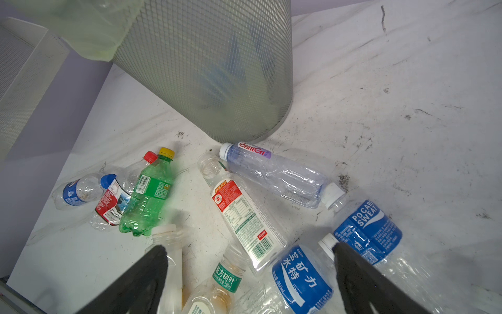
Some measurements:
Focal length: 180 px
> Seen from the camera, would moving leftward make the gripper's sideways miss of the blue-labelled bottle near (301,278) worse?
yes
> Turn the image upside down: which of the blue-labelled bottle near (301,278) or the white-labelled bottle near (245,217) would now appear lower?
the white-labelled bottle
